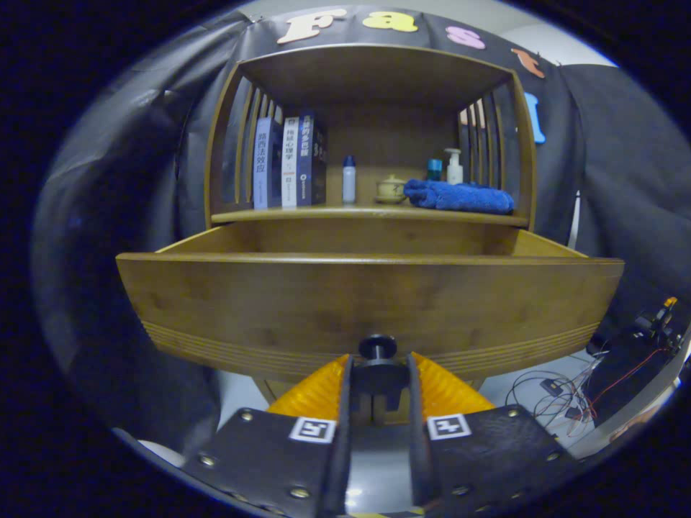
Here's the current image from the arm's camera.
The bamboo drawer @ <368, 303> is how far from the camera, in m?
0.148 metres
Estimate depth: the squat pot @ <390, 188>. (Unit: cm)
52.2 centimetres
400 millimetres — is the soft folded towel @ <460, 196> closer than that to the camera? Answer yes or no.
Yes
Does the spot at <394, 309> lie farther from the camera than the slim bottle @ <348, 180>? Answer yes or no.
No
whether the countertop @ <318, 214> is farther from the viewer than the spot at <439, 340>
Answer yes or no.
Yes
